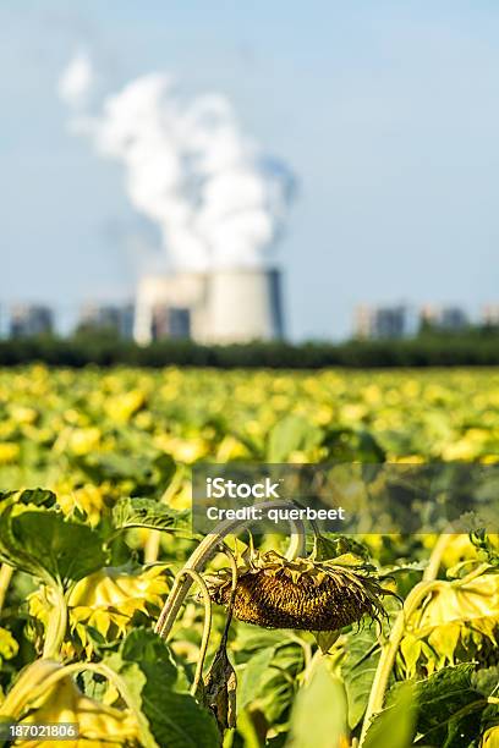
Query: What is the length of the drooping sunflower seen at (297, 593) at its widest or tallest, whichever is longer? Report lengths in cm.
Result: about 19.1 centimetres
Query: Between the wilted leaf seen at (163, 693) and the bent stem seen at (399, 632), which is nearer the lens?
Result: the wilted leaf
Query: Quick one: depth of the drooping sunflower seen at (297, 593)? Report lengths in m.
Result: about 2.139 metres
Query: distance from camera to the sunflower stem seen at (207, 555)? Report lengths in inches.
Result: about 82.3 inches
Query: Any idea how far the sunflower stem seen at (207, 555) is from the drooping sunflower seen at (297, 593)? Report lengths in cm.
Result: about 11.2 centimetres
